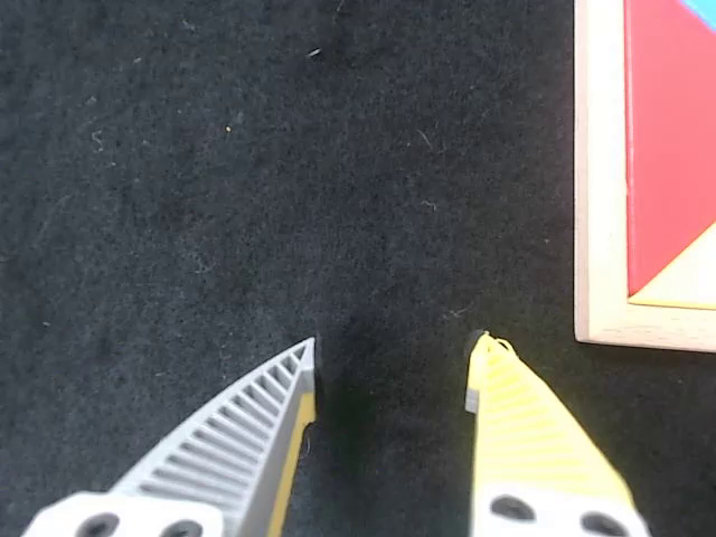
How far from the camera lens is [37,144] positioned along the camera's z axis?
15.0cm

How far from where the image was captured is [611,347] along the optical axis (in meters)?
0.14

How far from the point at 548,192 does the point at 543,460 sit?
0.267 ft

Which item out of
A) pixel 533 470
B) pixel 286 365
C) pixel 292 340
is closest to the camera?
pixel 533 470

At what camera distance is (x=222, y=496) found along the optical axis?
7.8 cm

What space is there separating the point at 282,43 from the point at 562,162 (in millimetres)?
88

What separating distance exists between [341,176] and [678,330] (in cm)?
9.7

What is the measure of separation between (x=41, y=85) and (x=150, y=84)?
33 mm

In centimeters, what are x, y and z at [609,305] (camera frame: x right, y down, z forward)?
(6.8, 1.1, 13.2)

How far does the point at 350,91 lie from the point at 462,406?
0.307 feet

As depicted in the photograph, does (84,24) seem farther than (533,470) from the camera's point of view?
Yes

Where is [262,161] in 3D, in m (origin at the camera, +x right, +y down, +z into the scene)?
(-0.024, -0.029, 0.146)

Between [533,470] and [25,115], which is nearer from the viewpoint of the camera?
[533,470]

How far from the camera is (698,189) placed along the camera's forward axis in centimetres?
13.5

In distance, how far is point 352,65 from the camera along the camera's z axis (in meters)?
0.15

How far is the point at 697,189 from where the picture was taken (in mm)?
135

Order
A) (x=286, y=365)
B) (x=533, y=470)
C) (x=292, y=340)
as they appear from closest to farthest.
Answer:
1. (x=533, y=470)
2. (x=286, y=365)
3. (x=292, y=340)

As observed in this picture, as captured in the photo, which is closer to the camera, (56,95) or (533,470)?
(533,470)

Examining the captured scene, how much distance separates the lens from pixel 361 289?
0.14m

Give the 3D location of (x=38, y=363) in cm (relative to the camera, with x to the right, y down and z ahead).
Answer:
(-8.5, 2.8, 14.1)

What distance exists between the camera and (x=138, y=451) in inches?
5.38

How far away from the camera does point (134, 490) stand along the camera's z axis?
77 millimetres
